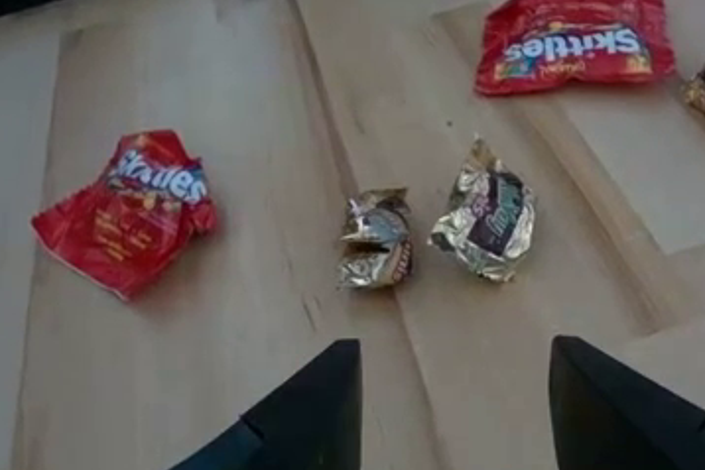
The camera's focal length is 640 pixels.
### Suppose a sheet of paper hides the photo's left half. Would most of the gold-and-dark wrapper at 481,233 be hidden? Return JSON.
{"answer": "no"}

### Of the gold-and-dark wrapper or the red candy packet at 119,231, which one would someone be wrong to call the one on the left in this photo? Return JSON.
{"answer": "the gold-and-dark wrapper"}

